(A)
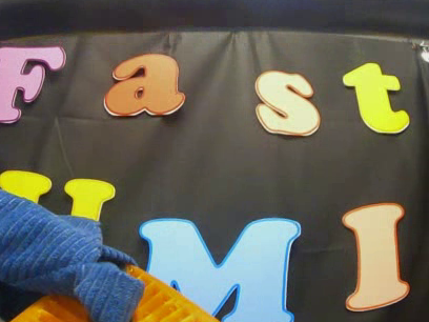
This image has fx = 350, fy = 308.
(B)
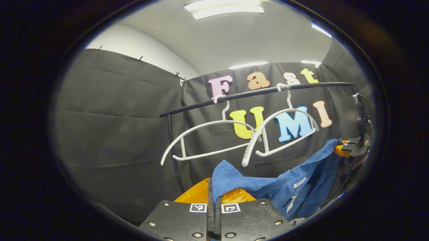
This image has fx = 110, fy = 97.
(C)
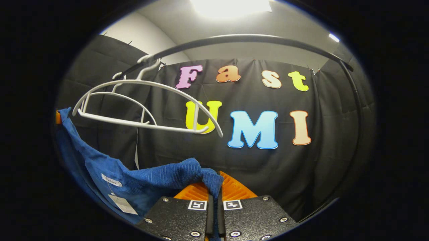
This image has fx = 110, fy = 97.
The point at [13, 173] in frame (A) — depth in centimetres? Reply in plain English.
The camera is separated from the point at [13, 173] in frame (A) by 78.5 cm.

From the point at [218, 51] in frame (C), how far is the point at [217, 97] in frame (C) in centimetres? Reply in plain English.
The distance of the point at [218, 51] in frame (C) from the point at [217, 97] in frame (C) is about 198.2 cm.

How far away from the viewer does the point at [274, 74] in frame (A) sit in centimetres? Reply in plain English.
The camera is separated from the point at [274, 74] in frame (A) by 95.4 cm.

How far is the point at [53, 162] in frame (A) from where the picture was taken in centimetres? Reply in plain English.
The estimated depth of the point at [53, 162] in frame (A) from the camera is 81.3 cm.

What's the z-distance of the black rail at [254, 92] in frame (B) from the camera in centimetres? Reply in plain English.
From where the picture was taken, the black rail at [254, 92] in frame (B) is about 30.6 cm away.

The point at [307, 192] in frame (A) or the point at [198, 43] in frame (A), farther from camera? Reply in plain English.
Of the pair the point at [307, 192] in frame (A) and the point at [198, 43] in frame (A), the one farther out is the point at [198, 43] in frame (A).

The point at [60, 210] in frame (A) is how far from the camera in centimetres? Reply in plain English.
The point at [60, 210] in frame (A) has a depth from the camera of 75.6 cm.

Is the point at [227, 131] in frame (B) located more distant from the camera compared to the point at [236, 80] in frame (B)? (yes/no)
no

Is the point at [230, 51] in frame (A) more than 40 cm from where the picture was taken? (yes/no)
yes

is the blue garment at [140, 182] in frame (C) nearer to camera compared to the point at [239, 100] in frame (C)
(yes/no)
yes

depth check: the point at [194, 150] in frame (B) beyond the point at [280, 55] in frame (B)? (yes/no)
no

